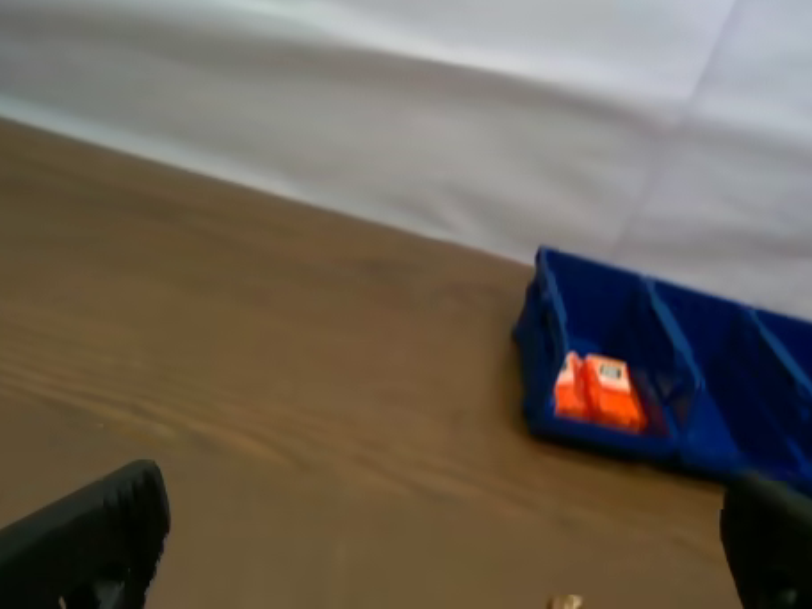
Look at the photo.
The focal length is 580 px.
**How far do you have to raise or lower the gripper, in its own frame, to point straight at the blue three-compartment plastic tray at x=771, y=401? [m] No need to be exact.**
Down 0.20 m.

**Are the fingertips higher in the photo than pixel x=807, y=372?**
No.

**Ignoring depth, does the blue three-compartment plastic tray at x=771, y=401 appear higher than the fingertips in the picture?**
Yes.

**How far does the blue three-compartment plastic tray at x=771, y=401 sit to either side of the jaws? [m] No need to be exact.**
Right 0.24 m.

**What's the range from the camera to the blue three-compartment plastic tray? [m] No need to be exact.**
0.44 m.

